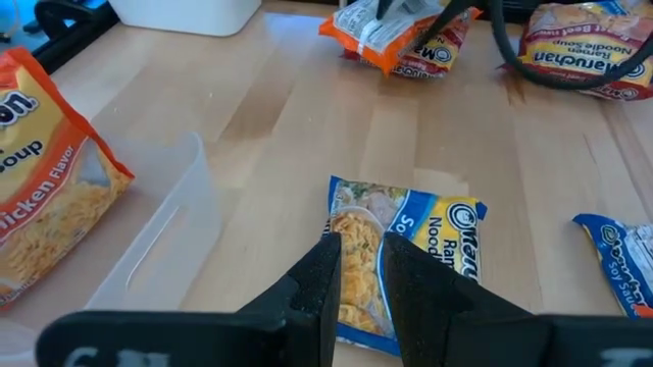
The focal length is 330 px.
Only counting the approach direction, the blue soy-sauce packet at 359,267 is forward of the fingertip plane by 3.2 in.
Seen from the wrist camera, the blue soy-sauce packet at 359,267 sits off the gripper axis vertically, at 2.5 in down.
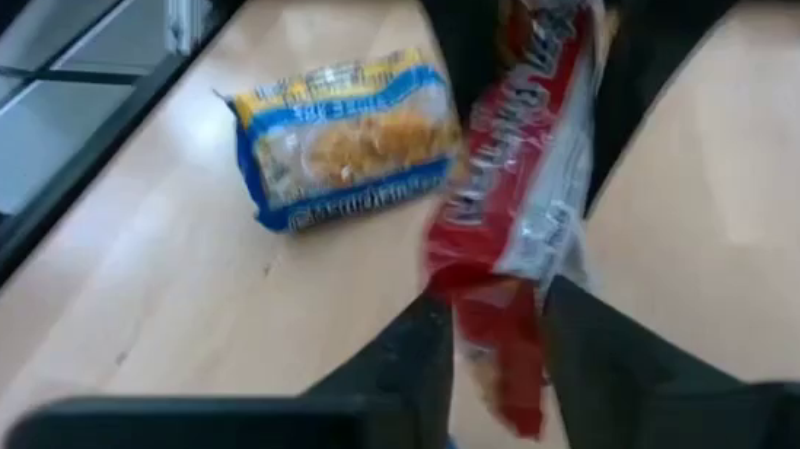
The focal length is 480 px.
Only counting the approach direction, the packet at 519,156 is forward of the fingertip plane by 0.5 in.
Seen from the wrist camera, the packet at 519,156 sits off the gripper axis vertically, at 1.3 in up.
